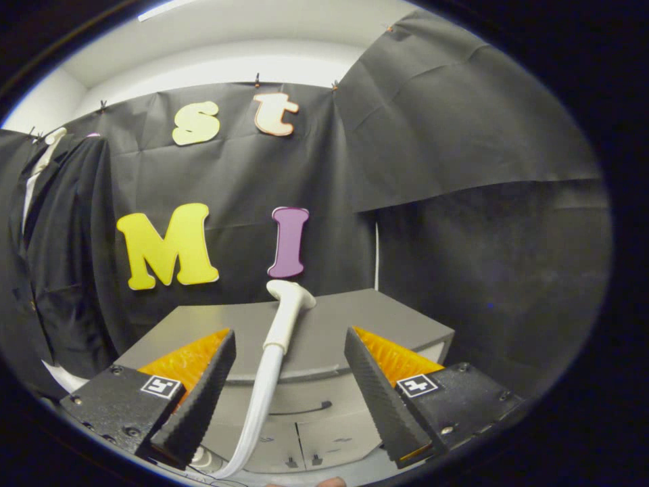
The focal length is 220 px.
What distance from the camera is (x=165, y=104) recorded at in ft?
1.831

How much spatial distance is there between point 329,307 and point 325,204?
1.609ft

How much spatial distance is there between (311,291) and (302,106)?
0.911 metres

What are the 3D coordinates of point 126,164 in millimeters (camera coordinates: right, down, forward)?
(-742, -367, 513)

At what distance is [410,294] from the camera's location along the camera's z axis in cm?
66.8

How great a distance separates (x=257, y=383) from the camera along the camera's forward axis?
0.190 m

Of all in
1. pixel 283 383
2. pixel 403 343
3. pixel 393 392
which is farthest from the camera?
pixel 403 343

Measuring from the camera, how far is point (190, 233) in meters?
0.636

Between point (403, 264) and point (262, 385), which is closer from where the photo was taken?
point (262, 385)

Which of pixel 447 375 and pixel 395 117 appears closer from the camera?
pixel 447 375

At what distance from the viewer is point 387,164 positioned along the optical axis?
23.92 inches

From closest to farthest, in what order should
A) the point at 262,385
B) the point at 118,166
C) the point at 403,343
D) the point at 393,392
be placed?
the point at 393,392, the point at 262,385, the point at 403,343, the point at 118,166

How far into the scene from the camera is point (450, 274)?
51.2 cm

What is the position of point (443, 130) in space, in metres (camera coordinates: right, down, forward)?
(0.289, -0.295, 0.380)

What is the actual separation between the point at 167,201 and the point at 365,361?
2.585 ft

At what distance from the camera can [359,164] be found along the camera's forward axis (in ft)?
2.468

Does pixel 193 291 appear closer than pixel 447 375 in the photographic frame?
No

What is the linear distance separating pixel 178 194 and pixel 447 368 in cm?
82.9

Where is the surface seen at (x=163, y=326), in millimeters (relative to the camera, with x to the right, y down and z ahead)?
(-322, 198, 324)

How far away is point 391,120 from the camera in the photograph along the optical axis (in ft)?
1.751

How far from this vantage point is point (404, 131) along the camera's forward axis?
0.501m

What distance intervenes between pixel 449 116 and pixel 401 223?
434mm

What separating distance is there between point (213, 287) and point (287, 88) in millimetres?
1037
